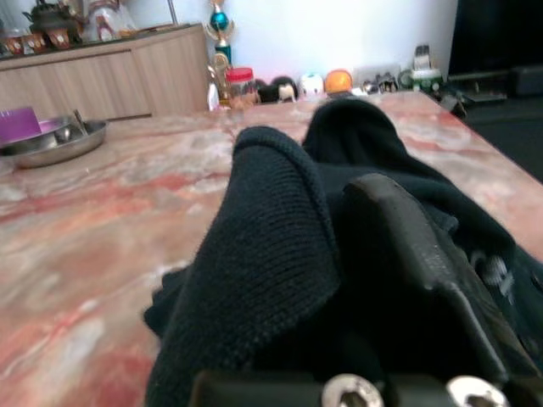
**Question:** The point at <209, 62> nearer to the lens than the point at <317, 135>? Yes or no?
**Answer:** no

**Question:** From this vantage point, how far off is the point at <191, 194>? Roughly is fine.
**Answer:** The camera sees the point at <191, 194> at a depth of 38 centimetres.

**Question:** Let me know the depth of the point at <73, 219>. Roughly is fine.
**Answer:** Seen from the camera, the point at <73, 219> lies at a depth of 37 centimetres.

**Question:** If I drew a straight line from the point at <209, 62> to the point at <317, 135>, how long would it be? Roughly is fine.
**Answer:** The direct distance between the point at <209, 62> and the point at <317, 135> works out to 135 centimetres.

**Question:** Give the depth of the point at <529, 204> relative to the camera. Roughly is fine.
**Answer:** As far as I can tell, the point at <529, 204> is 28 centimetres from the camera.

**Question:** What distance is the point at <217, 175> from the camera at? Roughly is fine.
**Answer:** The distance from the camera to the point at <217, 175> is 42 centimetres.

